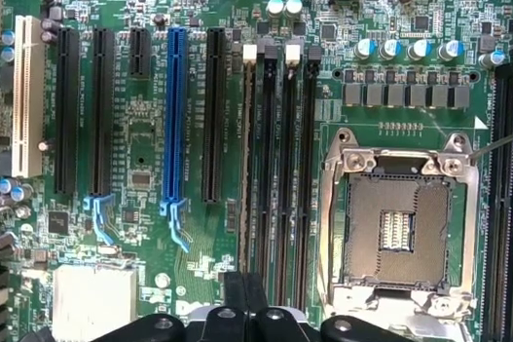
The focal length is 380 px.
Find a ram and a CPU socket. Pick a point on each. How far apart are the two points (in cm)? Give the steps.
Ram: at (248, 165), depth ≈ 20.2 cm
CPU socket: at (397, 227), depth ≈ 19.6 cm
Offset in the image plane ≈ 8.3 cm
Depth offset = 20.2 − 19.6 = 0.6 cm
Distance = √(offset in the image plane² + depth offset²) = √(8.3² + 0.6²) = 8.3 cm
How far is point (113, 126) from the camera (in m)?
0.21
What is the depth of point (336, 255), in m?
0.20
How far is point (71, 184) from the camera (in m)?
0.21
